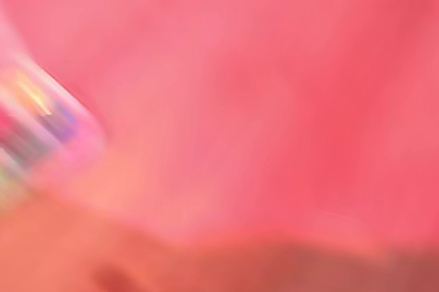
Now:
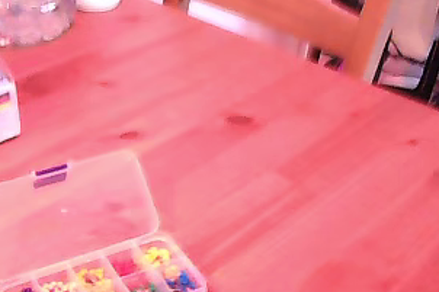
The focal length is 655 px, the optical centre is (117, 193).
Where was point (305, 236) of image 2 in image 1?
[206, 37]
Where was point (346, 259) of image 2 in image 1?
[257, 56]
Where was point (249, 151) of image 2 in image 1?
out of view
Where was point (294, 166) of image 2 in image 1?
out of view
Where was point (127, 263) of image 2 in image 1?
out of view
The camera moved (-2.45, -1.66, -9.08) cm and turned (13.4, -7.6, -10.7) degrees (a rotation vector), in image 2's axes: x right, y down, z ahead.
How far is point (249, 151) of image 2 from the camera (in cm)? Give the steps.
Match in image 1: out of view, so can't triangulate
Estimated depth ≈ 58.0 cm
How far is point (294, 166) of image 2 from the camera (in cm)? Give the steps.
Match in image 1: out of view, so can't triangulate
Estimated depth ≈ 56.4 cm
